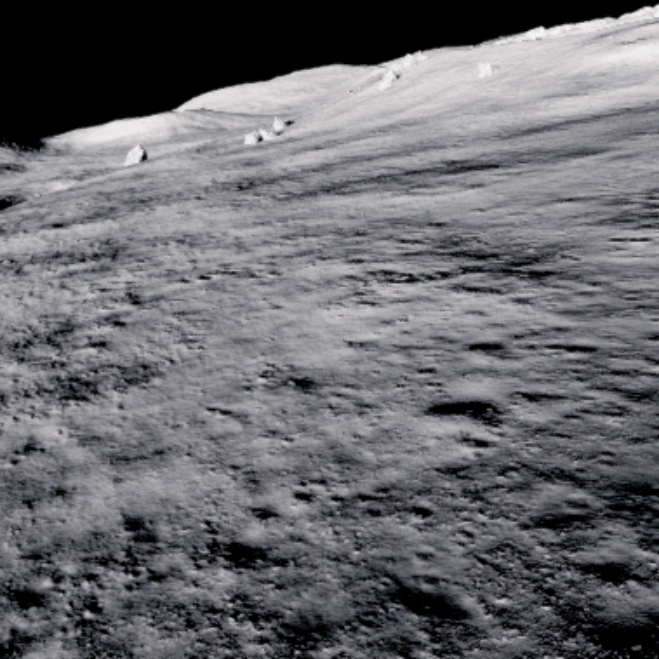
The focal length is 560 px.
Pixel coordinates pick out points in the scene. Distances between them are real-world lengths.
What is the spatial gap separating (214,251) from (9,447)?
18.8 meters

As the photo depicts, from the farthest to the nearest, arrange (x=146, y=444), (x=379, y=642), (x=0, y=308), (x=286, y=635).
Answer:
(x=0, y=308) > (x=146, y=444) > (x=286, y=635) > (x=379, y=642)

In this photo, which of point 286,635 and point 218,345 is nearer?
point 286,635

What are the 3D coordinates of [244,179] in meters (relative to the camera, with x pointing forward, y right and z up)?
(63.06, -9.68, 17.14)

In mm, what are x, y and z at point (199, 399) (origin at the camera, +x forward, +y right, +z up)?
(15524, -3588, -1890)

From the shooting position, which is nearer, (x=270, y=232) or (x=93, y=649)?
(x=93, y=649)

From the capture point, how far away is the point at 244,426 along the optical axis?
13.6 m

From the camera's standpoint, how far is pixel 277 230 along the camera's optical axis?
3407cm

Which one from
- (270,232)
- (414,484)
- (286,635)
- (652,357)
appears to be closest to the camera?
(286,635)

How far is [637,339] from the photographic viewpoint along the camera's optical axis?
13.3 meters

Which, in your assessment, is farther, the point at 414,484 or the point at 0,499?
the point at 0,499

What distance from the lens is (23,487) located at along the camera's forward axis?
13.2 m

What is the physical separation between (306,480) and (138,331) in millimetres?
13160

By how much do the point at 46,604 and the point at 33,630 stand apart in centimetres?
52

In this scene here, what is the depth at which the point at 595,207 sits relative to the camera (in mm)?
24853

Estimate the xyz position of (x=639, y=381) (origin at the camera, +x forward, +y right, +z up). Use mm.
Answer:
(11669, 6554, -1086)

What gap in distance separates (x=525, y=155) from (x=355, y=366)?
3271cm

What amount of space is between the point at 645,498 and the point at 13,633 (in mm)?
10119

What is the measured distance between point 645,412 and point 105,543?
1054cm

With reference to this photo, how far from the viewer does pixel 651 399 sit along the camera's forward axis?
1096 cm

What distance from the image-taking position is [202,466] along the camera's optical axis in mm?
12370

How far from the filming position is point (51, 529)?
1147cm

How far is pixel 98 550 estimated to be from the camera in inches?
416
